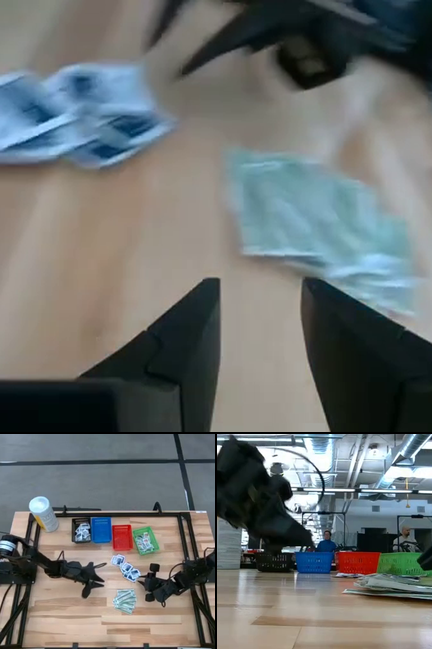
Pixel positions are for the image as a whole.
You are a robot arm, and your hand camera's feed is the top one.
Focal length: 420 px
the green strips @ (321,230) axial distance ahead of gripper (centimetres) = 10.7
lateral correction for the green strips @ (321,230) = right
